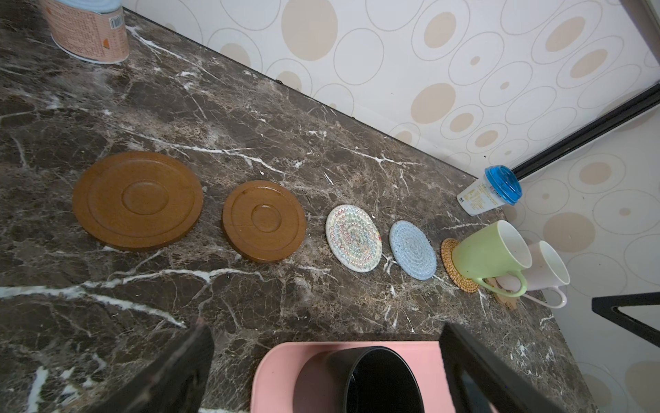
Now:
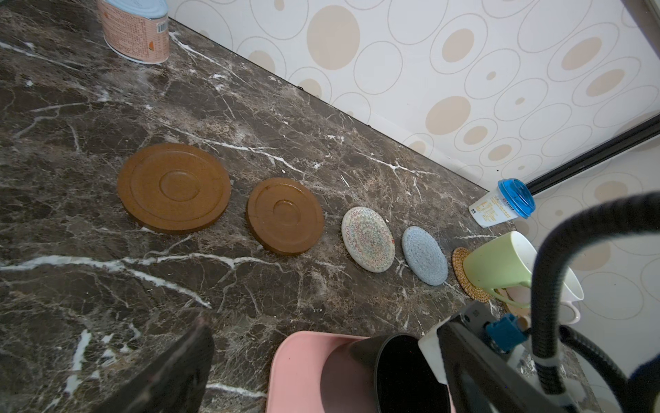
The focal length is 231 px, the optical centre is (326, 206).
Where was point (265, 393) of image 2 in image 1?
[247, 411]
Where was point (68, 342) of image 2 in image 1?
[21, 382]
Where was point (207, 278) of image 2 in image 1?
[180, 295]
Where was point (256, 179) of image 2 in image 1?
[232, 184]
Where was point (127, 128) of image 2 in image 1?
[82, 137]
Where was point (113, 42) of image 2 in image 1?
[61, 41]
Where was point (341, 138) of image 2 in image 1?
[324, 133]
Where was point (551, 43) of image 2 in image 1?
[534, 24]
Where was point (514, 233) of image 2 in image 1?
[500, 223]
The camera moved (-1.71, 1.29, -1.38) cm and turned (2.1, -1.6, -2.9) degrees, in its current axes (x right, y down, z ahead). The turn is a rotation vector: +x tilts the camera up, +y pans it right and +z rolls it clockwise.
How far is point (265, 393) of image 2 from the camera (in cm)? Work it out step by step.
Same point in image 1: (247, 411)
Lens distortion: small, but non-square pixels can throw off triangulation
Depth ≈ 22.2 cm
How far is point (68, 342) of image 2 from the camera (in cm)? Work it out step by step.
Same point in image 1: (21, 382)
Lens distortion: small, but non-square pixels can throw off triangulation
Depth ≈ 17.7 cm
